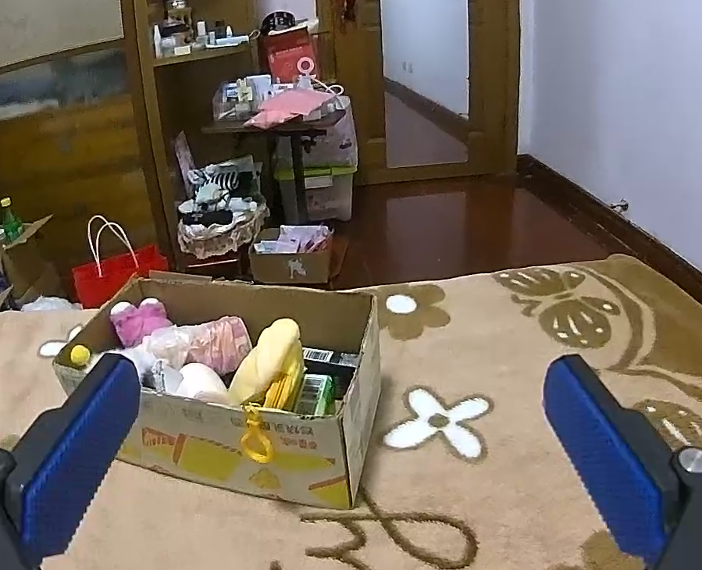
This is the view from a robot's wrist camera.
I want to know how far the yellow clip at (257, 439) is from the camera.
The camera is 308 millimetres from the yellow clip at (257, 439).
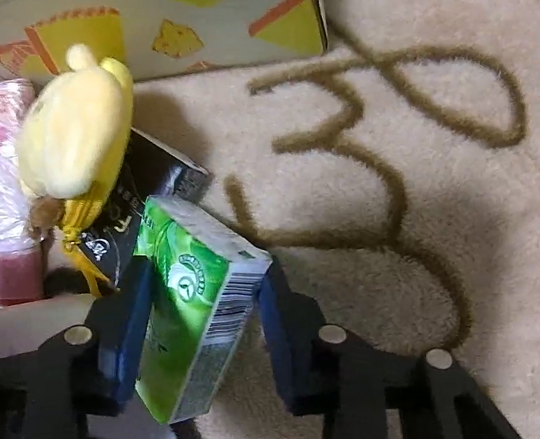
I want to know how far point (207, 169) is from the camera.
The camera is 163 millimetres from point (207, 169).
